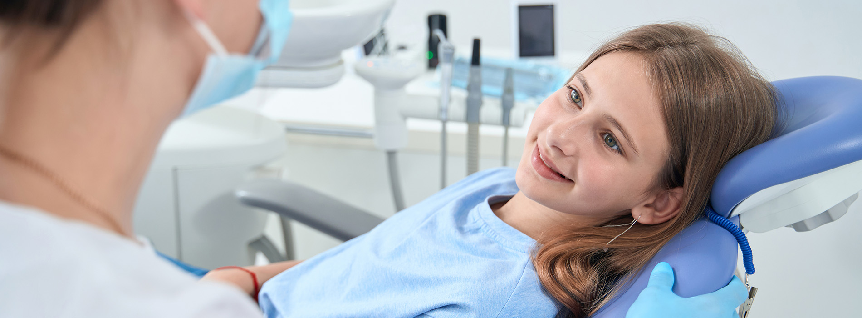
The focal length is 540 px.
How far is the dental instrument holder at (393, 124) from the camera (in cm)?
130.1
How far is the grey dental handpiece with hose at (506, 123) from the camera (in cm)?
120.9
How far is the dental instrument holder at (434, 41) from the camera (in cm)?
191.4
